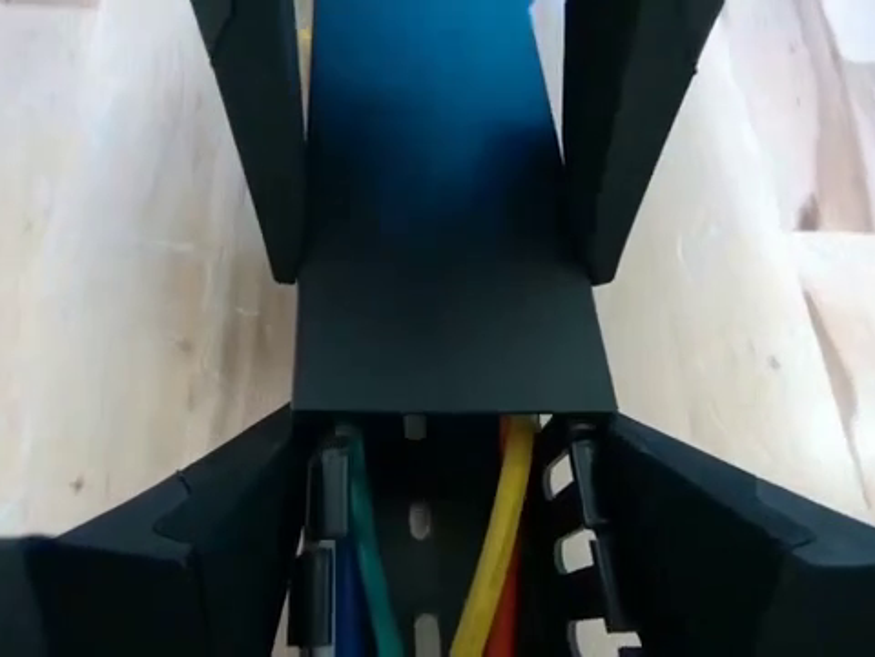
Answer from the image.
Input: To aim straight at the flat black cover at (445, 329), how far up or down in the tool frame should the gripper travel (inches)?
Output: That's 0.9 in up, gripper frame.
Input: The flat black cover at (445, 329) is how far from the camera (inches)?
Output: It's roughly 3.8 in from the lens.
